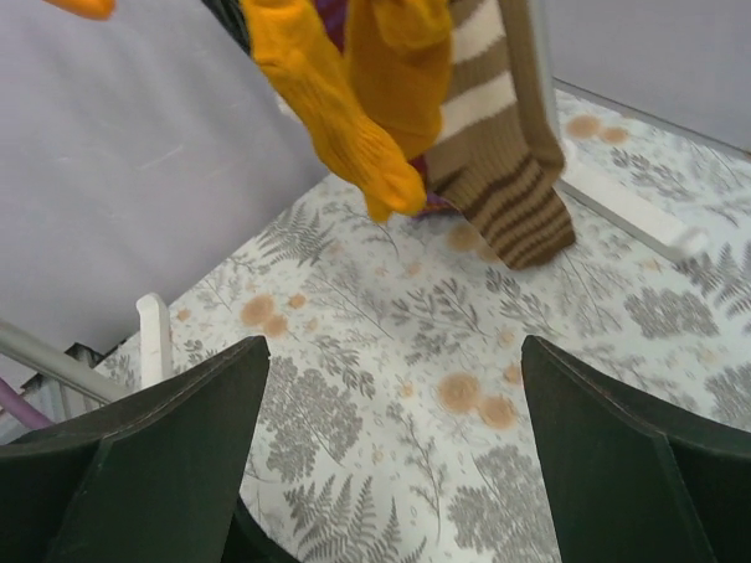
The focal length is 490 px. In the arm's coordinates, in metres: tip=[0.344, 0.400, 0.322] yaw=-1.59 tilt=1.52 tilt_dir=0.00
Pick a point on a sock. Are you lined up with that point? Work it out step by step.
Sock: at (293, 51)
Spot straight below the gripper: (524, 528)
Error right in the image ≈ -0.018 m
Error up in the image ≈ 0.092 m
Image right, in the arm's axes = (cos(yaw), sin(yaw)) = (cos(-1.59), sin(-1.59)) = (-0.019, -1.000)
Image up, in the arm's axes = (-sin(yaw), cos(yaw)) = (1.000, -0.019)
Move = error right · image right + error up · image up = -0.018 · (-0.019, -1.000) + 0.092 · (1.000, -0.019) = (0.092, 0.016) m
New position = tip + move = (0.344, 0.400) + (0.092, 0.016) = (0.436, 0.416) m
Length of the move = √(0.092² + 0.016²) = 0.093 m
Lined up (within 0.02 m)? 0.093 ≥ 0.02, so no
